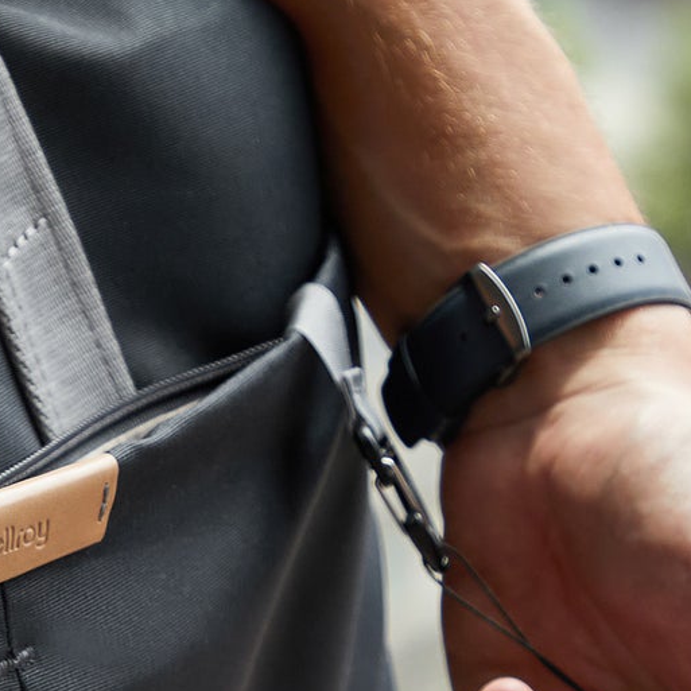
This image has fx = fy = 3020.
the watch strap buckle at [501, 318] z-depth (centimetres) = 63.4
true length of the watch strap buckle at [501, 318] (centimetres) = 2.5
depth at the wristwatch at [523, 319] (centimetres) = 63.2
